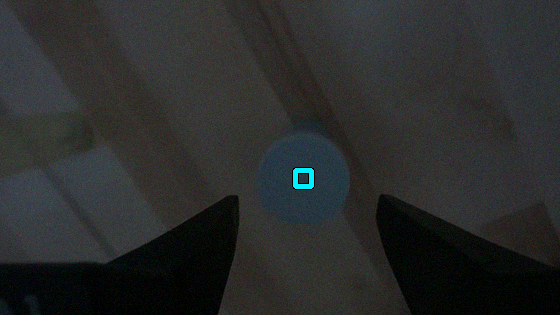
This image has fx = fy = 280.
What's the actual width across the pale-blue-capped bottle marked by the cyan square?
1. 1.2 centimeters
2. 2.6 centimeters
2.
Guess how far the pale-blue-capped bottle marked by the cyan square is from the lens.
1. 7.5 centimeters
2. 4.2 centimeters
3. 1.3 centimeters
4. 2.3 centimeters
1.
